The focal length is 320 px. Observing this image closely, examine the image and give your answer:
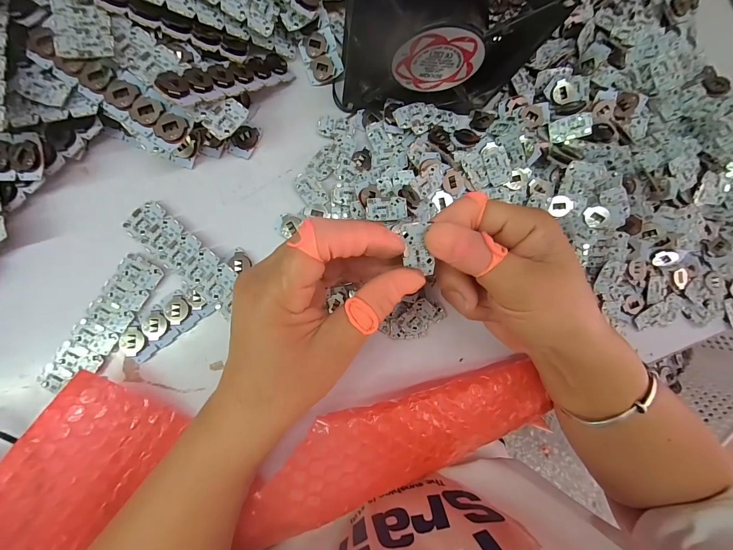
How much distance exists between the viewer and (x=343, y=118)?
261 millimetres

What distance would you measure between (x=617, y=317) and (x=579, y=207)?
0.102 m

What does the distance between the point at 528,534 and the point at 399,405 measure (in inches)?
4.65

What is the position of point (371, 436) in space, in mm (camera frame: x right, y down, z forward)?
(3, 96, 189)

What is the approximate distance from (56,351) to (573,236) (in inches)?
15.76

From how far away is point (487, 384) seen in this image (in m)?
0.224

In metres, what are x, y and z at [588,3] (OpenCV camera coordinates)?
(0.197, -0.241, 0.282)

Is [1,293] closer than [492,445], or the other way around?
[1,293]

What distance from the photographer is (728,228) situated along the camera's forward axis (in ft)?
0.932

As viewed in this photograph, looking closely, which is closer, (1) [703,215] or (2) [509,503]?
(2) [509,503]

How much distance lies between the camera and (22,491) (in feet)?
0.602

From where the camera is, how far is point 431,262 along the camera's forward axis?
0.177 m

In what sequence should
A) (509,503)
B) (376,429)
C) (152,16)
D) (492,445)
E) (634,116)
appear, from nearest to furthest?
(376,429) → (152,16) → (509,503) → (634,116) → (492,445)

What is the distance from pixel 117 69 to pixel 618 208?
0.377 meters

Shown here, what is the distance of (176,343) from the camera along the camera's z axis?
239 millimetres

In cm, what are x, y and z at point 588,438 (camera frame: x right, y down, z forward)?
(17.3, 12.7, 24.7)

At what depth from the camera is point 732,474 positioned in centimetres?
23.5

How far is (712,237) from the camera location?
0.932 feet

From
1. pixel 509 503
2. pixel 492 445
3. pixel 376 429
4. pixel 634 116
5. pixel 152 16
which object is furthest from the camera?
pixel 492 445

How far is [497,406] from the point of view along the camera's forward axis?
230 millimetres

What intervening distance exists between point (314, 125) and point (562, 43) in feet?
0.766

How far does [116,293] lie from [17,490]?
0.398ft
